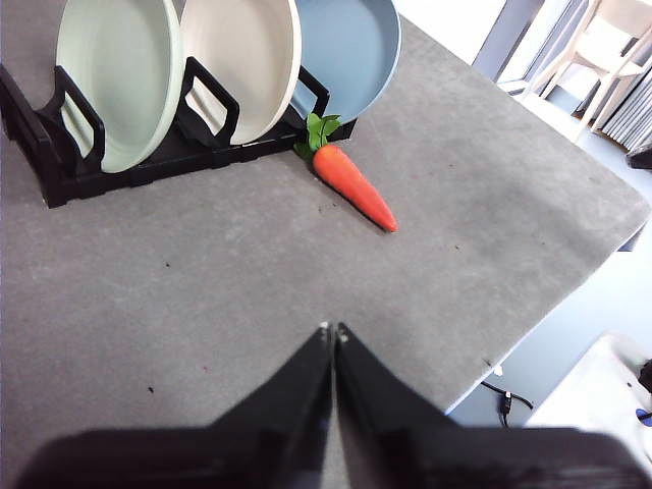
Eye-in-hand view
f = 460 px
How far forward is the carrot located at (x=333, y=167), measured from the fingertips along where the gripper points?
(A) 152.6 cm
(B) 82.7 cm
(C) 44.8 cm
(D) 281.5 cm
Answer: C
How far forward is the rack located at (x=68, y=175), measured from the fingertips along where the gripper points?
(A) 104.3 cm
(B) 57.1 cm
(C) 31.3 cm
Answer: C
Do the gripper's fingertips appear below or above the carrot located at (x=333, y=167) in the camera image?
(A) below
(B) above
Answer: A
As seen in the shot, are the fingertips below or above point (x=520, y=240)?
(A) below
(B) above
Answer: A
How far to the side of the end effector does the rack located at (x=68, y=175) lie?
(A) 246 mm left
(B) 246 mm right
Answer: A
